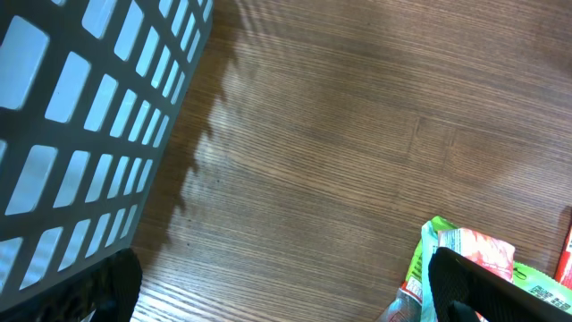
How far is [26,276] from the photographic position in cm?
12.6

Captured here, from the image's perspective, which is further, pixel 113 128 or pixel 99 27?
pixel 113 128

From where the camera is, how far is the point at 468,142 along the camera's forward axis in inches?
11.00

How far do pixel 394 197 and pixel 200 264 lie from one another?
0.19 metres

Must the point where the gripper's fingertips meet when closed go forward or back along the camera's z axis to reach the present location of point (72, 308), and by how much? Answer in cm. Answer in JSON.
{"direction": "back", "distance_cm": 2.9}

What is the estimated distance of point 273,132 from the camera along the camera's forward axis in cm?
27.9

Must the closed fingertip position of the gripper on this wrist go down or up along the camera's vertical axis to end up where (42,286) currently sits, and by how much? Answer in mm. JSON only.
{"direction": "down", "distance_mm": 27}

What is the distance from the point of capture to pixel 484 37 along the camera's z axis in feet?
0.94

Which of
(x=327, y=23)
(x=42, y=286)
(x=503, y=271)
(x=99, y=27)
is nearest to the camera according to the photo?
(x=99, y=27)

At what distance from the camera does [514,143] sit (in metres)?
0.28

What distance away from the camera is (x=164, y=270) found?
10.53 inches

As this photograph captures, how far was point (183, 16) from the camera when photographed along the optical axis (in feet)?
0.67

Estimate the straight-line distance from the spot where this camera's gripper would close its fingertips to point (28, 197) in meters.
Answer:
0.10

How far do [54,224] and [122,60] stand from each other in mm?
86

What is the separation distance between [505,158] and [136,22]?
0.32m

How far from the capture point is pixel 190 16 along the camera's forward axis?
0.22 metres

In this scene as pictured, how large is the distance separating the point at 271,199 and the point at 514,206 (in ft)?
0.76

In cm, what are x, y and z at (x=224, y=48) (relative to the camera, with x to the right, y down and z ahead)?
(-6.1, -11.2, 28.6)

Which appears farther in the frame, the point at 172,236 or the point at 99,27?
the point at 172,236

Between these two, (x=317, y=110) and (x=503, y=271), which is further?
(x=317, y=110)

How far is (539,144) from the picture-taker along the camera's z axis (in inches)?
11.01

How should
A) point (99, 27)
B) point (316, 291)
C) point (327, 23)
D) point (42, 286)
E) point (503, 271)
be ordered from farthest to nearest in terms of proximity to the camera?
point (327, 23)
point (316, 291)
point (503, 271)
point (42, 286)
point (99, 27)

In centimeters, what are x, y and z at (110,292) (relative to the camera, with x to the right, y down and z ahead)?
(-4.9, 3.6, 8.0)

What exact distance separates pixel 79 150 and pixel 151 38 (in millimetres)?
77

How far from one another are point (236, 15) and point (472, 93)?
24.6 centimetres

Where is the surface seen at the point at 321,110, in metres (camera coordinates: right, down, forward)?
(0.033, -0.050, 0.281)

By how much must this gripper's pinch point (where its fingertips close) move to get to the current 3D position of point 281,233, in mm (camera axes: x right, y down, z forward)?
(-5, 33, 175)
